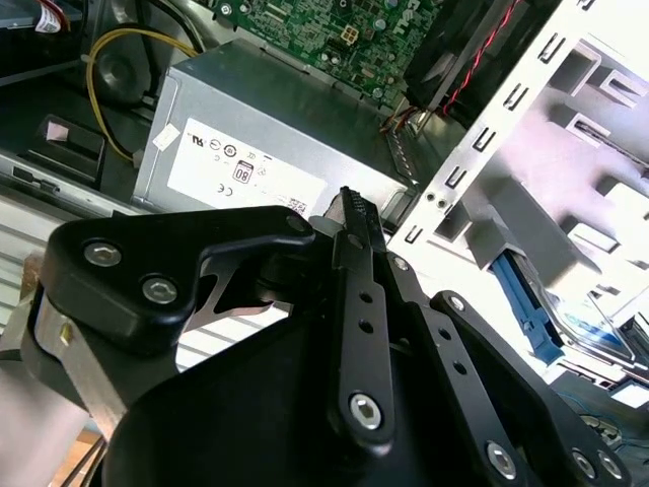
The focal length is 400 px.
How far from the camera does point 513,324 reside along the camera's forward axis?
472 millimetres

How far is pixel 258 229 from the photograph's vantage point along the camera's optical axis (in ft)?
0.337

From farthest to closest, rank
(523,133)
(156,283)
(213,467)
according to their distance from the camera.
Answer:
1. (523,133)
2. (156,283)
3. (213,467)

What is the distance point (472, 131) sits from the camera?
185 mm

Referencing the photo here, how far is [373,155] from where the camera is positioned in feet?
0.752

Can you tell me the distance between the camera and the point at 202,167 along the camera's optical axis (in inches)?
8.43

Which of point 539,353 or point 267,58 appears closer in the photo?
point 539,353

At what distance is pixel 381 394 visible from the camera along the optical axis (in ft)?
0.220

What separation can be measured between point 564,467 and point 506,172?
0.336 meters

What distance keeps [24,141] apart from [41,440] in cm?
30.4

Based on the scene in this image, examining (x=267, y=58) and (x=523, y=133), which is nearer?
(x=267, y=58)

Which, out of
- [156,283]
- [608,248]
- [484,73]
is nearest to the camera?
[156,283]

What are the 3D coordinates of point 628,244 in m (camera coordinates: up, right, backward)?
(-0.003, 0.306, -0.398)

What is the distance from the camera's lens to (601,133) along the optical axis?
322 mm

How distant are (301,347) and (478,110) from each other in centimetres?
15.4

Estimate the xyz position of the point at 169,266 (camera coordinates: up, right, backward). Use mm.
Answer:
(-5, -30, -79)

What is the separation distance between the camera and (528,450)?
0.264ft

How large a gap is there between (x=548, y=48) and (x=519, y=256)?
0.239 metres

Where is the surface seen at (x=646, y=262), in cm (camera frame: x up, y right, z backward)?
(-2.2, 34.2, -42.0)

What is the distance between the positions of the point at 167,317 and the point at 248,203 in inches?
6.28

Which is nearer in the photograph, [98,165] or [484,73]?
[484,73]

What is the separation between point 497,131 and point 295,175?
0.331 feet

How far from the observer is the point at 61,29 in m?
0.265
